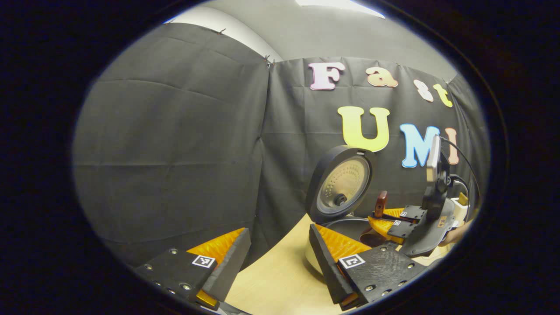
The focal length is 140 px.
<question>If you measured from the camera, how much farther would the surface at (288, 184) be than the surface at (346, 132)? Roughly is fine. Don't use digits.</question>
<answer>Fourteen centimetres.</answer>
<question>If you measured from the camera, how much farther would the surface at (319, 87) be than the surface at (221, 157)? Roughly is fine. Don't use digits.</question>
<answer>Seventeen centimetres.</answer>
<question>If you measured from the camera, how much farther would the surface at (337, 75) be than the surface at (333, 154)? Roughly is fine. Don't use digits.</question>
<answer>Fifty-one centimetres.</answer>
